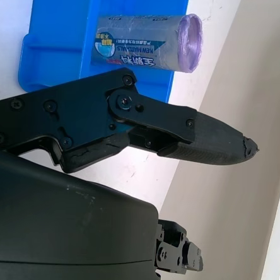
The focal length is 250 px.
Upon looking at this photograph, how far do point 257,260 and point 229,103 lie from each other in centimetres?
50.8

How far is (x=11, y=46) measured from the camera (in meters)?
0.197

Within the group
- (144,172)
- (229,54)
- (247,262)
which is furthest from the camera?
(229,54)

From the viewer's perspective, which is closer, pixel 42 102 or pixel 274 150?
pixel 42 102

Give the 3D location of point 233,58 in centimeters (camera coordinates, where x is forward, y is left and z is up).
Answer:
(92.7, -35.1, 30.4)

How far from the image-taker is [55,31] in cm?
19.0

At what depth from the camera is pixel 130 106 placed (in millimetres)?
83

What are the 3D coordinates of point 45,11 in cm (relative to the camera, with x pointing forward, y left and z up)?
(19.5, 7.4, 10.1)

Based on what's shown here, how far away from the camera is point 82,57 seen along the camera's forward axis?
17.8cm

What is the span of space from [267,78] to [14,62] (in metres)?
0.884

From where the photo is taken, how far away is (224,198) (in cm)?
74.2

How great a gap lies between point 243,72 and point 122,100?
0.938 metres

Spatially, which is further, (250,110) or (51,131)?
(250,110)

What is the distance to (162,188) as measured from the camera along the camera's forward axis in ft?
1.752

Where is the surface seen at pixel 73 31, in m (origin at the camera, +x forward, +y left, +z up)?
(0.181, 0.049, 0.079)

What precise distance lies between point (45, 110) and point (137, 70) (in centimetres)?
23.6

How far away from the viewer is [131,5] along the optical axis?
30.9 cm

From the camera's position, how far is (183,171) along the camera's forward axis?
789 millimetres

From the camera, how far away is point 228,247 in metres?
0.701

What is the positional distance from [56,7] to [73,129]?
15.6 cm

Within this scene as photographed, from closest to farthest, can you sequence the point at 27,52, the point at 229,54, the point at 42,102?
1. the point at 42,102
2. the point at 27,52
3. the point at 229,54

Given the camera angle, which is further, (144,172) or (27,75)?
(144,172)

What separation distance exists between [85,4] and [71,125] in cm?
13.6
